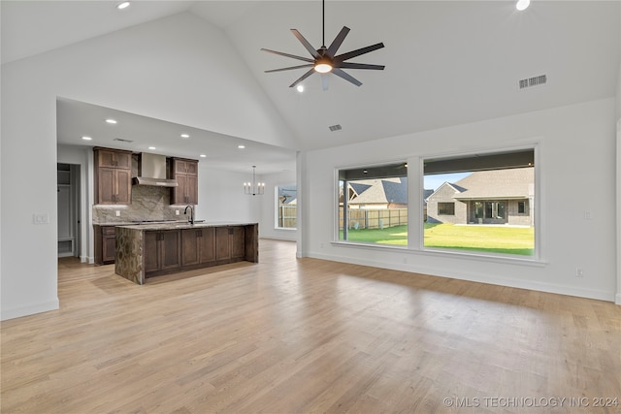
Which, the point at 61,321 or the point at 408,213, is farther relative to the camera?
the point at 408,213

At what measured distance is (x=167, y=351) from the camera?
2545 millimetres

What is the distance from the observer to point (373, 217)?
6824mm

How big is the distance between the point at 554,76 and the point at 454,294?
334 cm

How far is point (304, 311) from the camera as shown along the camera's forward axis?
3510 mm

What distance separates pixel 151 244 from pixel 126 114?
7.60ft

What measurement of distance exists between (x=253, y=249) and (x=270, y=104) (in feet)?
10.9

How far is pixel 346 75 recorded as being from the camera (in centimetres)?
351

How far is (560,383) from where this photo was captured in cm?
209

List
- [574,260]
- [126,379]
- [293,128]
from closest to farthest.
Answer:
[126,379] → [574,260] → [293,128]

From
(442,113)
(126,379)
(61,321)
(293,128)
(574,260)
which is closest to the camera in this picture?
(126,379)

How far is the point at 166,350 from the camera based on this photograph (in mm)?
2564

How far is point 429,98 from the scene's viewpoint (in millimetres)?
4848

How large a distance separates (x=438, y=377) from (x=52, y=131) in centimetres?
497

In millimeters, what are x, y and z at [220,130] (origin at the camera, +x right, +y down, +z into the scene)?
(-1698, -1450, 5375)

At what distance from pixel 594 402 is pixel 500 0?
4.00 m

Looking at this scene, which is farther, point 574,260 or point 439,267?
point 439,267

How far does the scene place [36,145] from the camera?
11.3ft

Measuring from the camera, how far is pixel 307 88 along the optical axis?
554 centimetres

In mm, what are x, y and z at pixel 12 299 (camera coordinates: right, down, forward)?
(-3437, 1062, 3273)

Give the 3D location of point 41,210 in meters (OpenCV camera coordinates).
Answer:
(-3.30, 0.05, 3.48)

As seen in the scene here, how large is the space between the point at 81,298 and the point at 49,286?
0.57m

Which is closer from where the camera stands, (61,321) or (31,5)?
(31,5)
